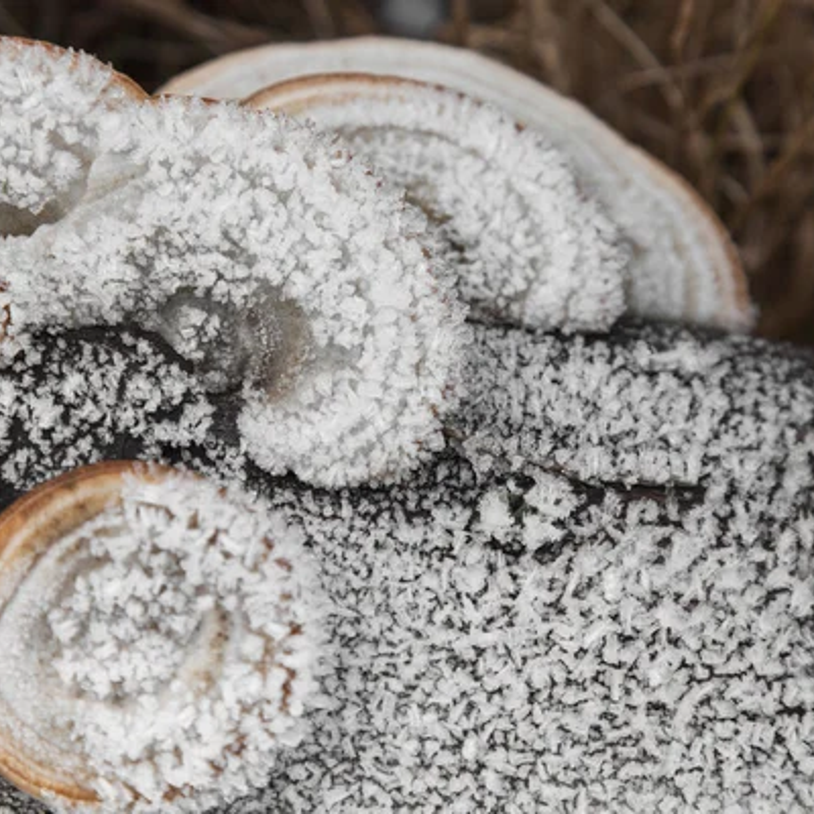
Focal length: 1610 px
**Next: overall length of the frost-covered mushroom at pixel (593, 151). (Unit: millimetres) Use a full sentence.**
The actual length of the frost-covered mushroom at pixel (593, 151) is close to 70 millimetres.

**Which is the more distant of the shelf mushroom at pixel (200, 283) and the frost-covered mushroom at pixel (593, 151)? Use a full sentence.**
Comparing how far the shelf mushroom at pixel (200, 283) and the frost-covered mushroom at pixel (593, 151) are from the camera, the farther is the frost-covered mushroom.

